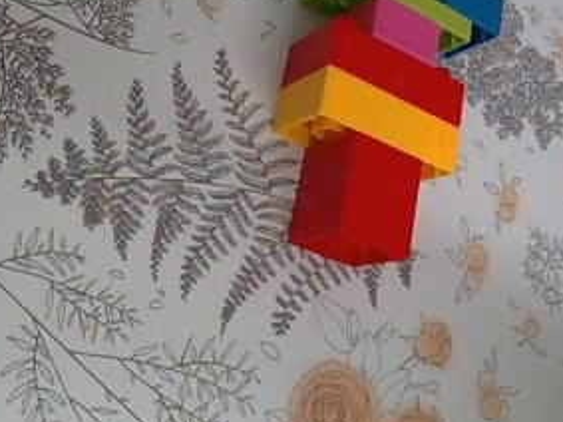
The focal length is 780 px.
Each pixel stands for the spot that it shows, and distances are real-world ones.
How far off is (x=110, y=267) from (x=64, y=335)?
26 millimetres

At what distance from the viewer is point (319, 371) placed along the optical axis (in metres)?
0.288

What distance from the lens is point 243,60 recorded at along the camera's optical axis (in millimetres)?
290

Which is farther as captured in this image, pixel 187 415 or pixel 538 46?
pixel 538 46

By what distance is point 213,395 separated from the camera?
26.3 cm

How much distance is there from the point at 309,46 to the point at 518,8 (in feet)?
0.483

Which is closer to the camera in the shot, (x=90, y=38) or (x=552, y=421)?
(x=90, y=38)

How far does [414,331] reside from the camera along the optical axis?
1.035ft

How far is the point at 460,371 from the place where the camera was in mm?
325

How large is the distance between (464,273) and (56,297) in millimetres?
175

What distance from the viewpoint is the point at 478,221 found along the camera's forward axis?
0.344 meters

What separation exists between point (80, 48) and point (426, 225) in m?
0.159

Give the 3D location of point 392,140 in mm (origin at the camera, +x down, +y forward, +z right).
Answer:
(-26, 281, 40)

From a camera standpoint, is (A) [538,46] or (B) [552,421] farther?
(A) [538,46]

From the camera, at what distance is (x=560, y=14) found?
399 mm

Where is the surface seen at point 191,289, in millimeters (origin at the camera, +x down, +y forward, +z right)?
(26, 265, -31)

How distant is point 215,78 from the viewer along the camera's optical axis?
28.2 centimetres

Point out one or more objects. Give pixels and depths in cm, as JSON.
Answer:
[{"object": "stacked bricks", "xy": [373, 114], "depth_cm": 27.9}]
